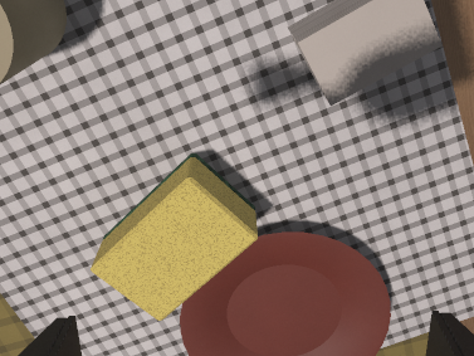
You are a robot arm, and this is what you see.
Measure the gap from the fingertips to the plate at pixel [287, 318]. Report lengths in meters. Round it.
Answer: 0.26 m from the fingertips.
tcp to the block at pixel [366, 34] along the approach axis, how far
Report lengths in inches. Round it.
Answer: 6 in forward.
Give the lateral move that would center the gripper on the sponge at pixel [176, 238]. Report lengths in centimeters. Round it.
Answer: I'd say 5 cm to the left.
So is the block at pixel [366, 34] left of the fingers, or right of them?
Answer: Right, as far as I can tell.
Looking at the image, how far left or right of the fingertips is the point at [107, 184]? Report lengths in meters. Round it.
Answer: It comes to 0.10 m to the left.
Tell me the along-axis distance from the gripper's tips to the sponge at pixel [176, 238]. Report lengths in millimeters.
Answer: 162 mm in the pointing direction.
